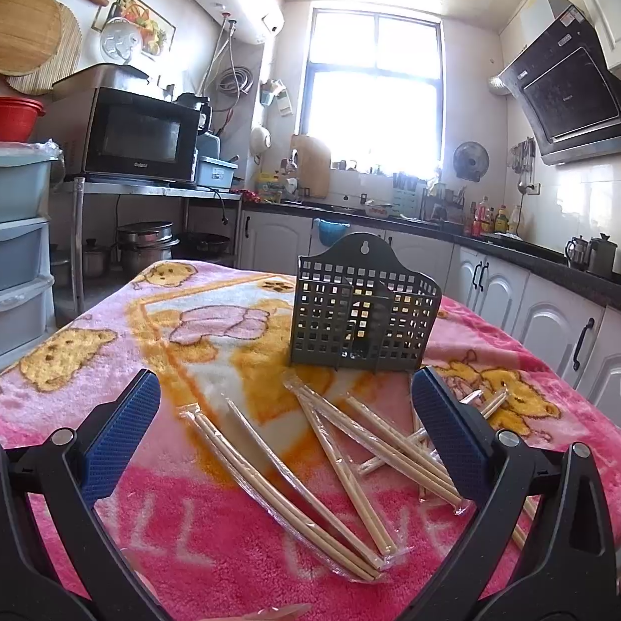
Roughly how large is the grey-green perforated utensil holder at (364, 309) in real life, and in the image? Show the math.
True size ≈ 17.6 cm
Edge pixels: (355, 369), (376, 236)
Apparent size = √((376 - 355)² + (369 - 236)²) = 135 px
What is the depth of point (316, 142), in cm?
209.4
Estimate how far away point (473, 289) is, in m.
1.212
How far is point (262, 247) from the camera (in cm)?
180.8
